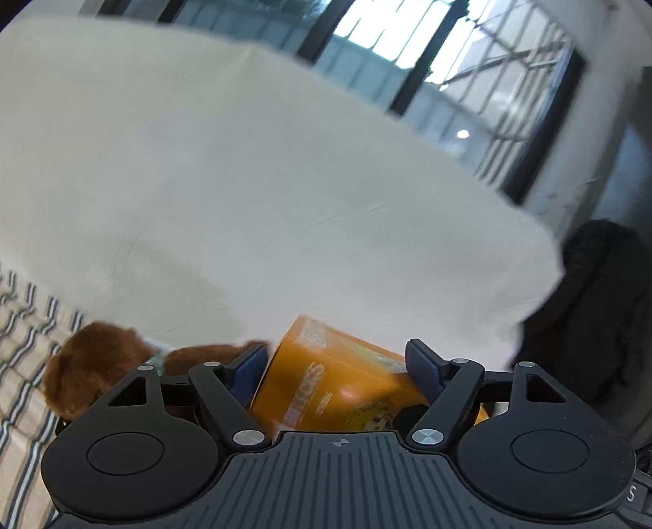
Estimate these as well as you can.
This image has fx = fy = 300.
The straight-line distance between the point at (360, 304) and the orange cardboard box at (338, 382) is 34.1 centimetres.
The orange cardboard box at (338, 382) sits 11.4 centimetres from the camera.
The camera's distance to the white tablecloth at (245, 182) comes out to 37.2 centimetres.
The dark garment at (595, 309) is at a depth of 48.4 centimetres.
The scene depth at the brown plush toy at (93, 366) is 16.7 centimetres.
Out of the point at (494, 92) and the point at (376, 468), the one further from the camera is the point at (494, 92).
